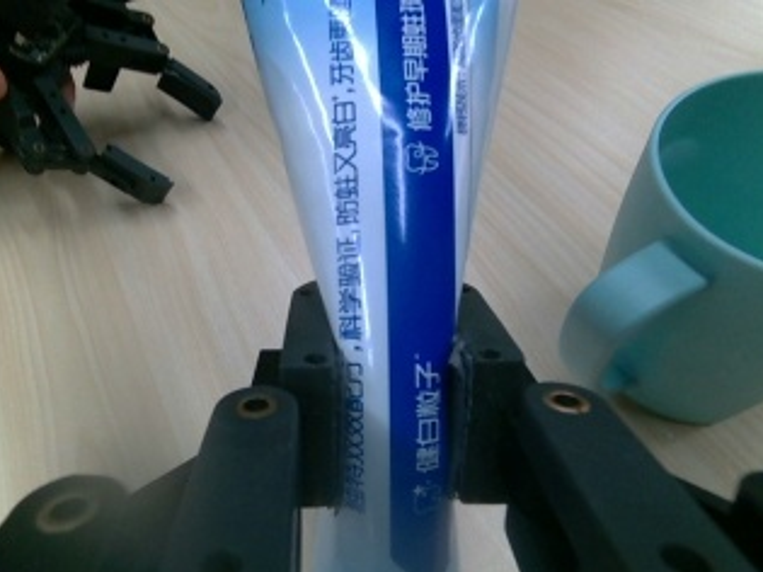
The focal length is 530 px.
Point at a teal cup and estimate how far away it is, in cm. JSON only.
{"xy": [708, 318], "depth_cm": 14.2}
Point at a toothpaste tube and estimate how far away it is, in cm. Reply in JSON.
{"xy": [376, 69], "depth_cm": 7.5}
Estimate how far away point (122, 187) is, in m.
0.294
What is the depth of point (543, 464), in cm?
6.4
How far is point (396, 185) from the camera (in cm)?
7.8
